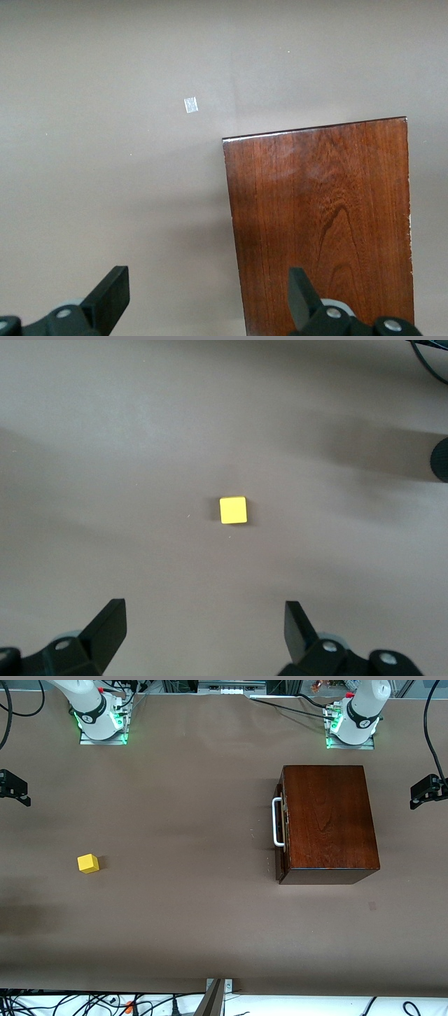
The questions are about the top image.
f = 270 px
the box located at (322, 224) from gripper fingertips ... 0.26 meters
